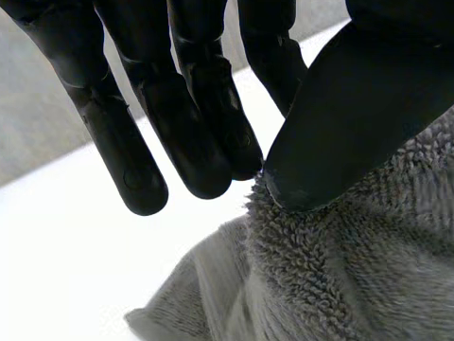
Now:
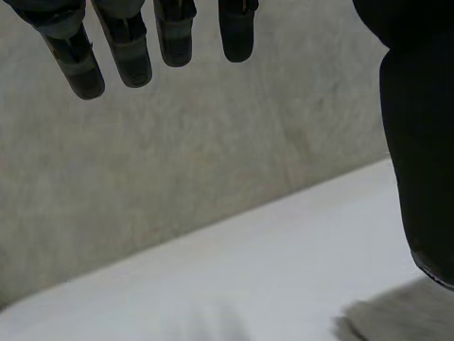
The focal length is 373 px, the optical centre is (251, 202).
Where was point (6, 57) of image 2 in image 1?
out of view
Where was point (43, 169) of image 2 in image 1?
out of view
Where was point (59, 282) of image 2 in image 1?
[16, 177]
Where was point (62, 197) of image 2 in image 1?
out of view
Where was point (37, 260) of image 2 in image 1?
out of view
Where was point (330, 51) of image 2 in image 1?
out of view
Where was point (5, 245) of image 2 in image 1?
out of view
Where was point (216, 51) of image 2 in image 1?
out of view
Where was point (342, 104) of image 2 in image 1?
out of view
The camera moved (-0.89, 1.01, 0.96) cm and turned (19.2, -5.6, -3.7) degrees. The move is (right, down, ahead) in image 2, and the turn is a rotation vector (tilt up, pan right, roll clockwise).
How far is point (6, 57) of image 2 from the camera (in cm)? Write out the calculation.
Same point in image 1: out of view, so can't triangulate
Estimated depth: about 57.2 cm
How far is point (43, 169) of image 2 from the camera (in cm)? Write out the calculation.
Same point in image 1: out of view, so can't triangulate
Estimated depth: about 61.2 cm
